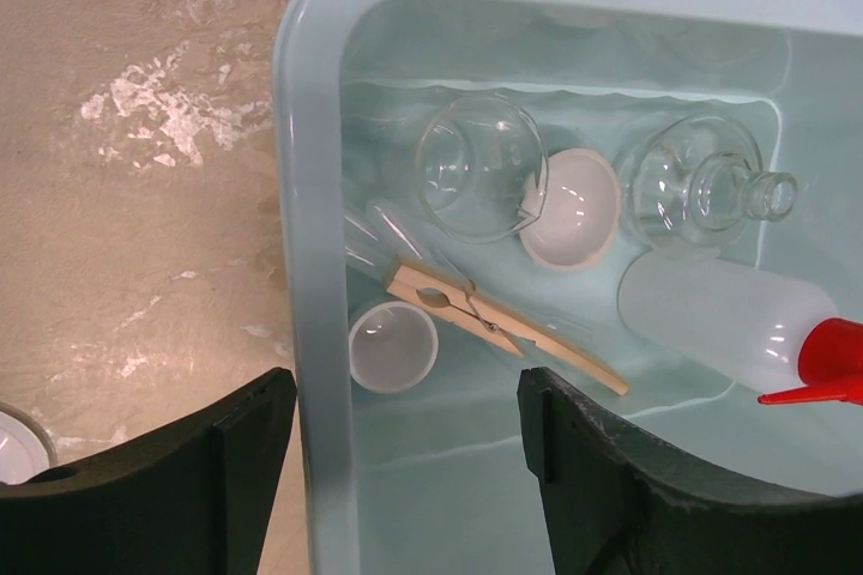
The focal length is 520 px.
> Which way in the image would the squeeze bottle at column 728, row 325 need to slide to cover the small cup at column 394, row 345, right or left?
Left.
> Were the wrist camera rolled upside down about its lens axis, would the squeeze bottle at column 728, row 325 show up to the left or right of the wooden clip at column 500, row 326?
Left.
